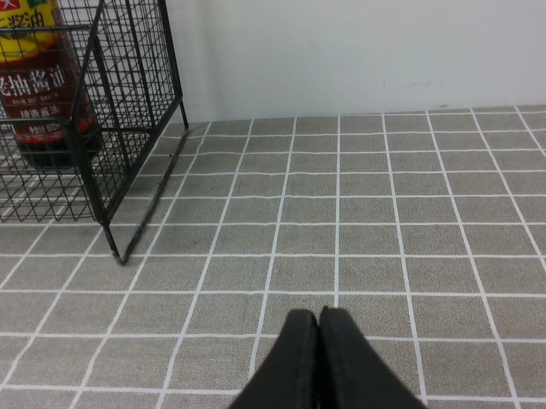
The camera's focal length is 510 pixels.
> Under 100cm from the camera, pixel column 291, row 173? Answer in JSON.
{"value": true}
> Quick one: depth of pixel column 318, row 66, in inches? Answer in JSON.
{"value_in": 22.3}
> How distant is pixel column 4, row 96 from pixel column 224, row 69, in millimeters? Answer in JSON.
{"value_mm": 232}
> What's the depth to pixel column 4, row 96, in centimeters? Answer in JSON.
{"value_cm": 42.0}
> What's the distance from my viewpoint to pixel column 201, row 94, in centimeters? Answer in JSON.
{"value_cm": 59.8}
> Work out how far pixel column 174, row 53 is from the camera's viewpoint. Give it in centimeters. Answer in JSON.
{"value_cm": 55.9}
